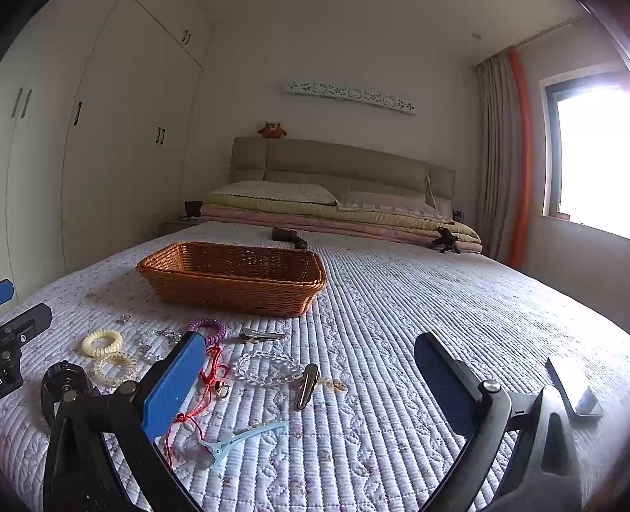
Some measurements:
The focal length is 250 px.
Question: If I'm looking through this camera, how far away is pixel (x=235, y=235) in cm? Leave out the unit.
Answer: 93.3

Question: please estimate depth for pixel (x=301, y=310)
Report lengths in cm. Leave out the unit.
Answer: 34.7

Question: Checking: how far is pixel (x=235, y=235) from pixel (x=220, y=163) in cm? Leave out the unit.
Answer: 131.5

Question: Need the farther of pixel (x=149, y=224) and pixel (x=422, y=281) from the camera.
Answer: pixel (x=149, y=224)

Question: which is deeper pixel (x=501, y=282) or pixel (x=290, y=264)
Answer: pixel (x=501, y=282)

